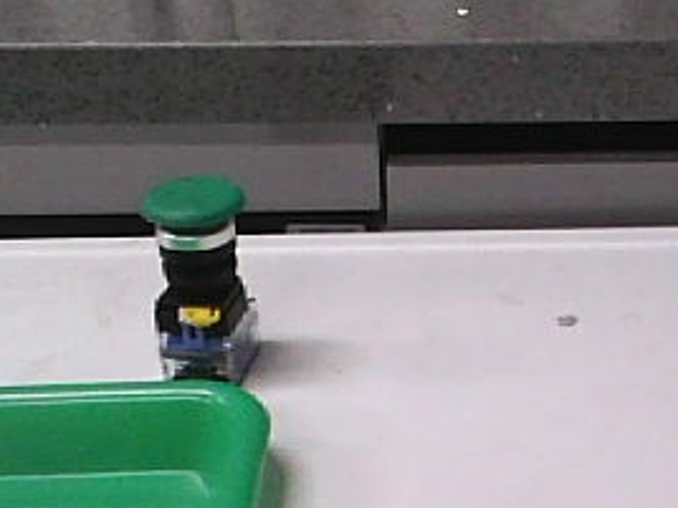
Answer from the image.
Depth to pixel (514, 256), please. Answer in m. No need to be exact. Around 0.58 metres.
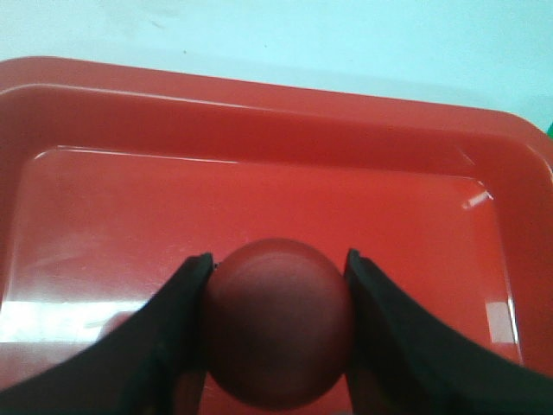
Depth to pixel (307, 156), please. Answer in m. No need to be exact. Around 0.19 metres.
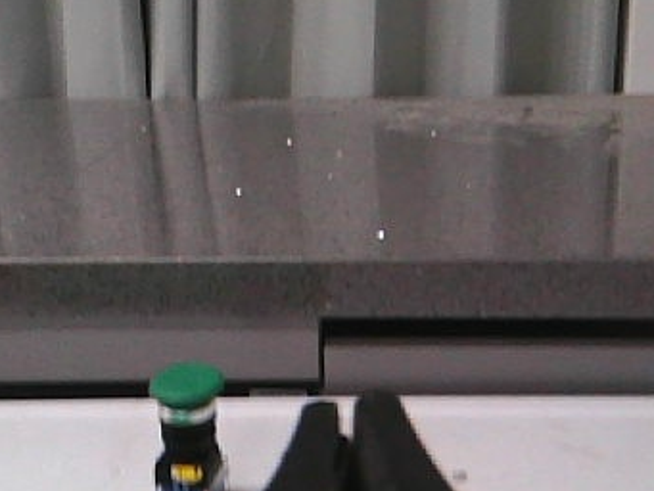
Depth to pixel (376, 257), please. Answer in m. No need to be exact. Around 0.60 metres.
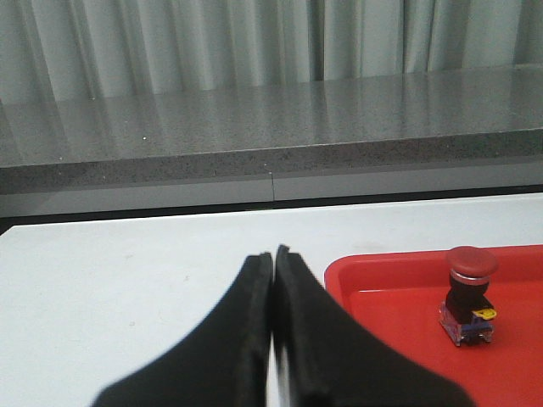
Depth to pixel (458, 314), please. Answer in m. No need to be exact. Around 0.34 metres.
